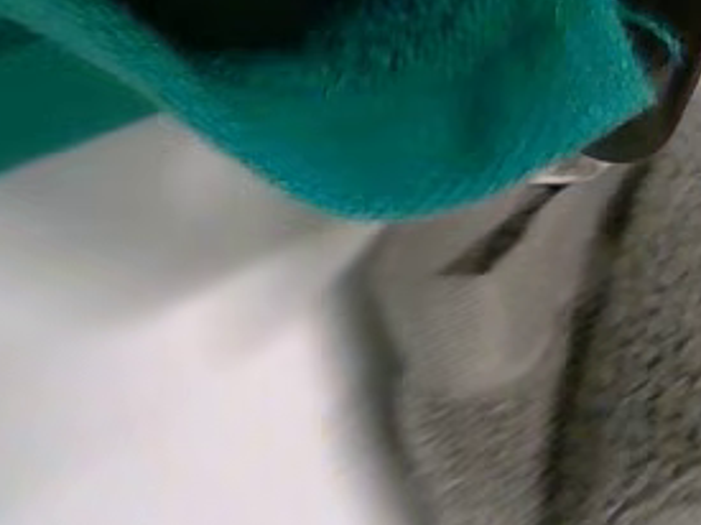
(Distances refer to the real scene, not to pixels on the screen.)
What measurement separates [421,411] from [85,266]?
2.41 inches

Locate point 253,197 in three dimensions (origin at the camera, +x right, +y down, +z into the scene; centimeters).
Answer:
(-1.8, -1.2, 19.2)

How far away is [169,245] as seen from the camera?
0.581 feet

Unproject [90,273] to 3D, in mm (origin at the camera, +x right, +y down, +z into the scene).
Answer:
(-40, 2, 165)

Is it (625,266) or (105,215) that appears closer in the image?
(105,215)

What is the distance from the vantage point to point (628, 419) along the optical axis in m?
0.168

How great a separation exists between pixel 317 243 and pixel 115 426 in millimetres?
57

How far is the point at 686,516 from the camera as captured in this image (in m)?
0.157

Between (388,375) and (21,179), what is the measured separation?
8.9 cm

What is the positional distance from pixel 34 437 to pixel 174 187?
4.8cm

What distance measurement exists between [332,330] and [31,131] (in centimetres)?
7.3

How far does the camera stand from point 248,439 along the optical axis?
0.186 metres

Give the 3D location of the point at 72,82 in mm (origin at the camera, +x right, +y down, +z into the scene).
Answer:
(-43, -29, 163)

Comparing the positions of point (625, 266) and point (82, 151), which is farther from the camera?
point (625, 266)

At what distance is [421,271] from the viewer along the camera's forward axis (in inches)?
7.75

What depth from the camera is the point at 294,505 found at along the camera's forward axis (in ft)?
0.630

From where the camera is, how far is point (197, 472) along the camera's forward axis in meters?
0.177

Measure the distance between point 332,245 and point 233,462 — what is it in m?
0.049

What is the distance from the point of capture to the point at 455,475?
0.584ft

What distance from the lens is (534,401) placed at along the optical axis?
0.587 feet
